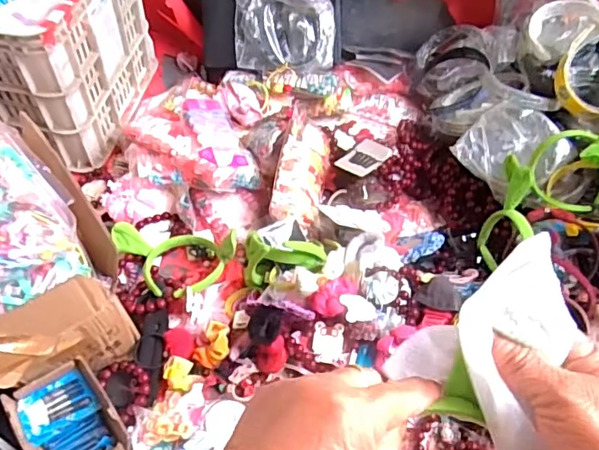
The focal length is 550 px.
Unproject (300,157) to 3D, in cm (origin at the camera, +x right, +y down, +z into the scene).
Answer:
(0.2, -11.6, 95.7)

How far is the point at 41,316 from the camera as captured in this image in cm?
59.5

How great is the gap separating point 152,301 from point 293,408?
598 millimetres

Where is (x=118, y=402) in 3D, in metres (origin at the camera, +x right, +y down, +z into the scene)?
(-0.245, 0.239, 0.746)

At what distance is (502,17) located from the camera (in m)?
1.091

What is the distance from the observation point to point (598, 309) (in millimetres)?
804

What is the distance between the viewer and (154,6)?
1.130 meters

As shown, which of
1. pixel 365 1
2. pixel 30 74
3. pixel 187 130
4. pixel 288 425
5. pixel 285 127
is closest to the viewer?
pixel 288 425

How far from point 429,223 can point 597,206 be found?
0.864ft

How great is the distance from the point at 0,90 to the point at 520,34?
0.903 metres

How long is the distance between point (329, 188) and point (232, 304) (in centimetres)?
28.8

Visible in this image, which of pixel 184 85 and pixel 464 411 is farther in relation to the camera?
pixel 184 85

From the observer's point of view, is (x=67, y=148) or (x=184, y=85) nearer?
(x=67, y=148)

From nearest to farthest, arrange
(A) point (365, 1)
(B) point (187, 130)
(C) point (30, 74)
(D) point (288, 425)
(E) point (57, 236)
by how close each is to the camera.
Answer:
(D) point (288, 425) → (E) point (57, 236) → (C) point (30, 74) → (B) point (187, 130) → (A) point (365, 1)

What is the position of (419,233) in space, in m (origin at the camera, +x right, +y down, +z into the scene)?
(0.207, 0.015, 0.955)

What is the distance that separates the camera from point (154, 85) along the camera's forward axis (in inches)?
45.98

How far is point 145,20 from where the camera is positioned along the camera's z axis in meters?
1.085

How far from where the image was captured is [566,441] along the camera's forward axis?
25.1 cm

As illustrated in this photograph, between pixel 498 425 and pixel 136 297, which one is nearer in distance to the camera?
pixel 498 425

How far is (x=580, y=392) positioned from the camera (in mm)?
256

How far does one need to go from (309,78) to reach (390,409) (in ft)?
2.914

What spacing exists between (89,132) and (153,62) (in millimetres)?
278

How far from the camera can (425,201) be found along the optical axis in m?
1.005
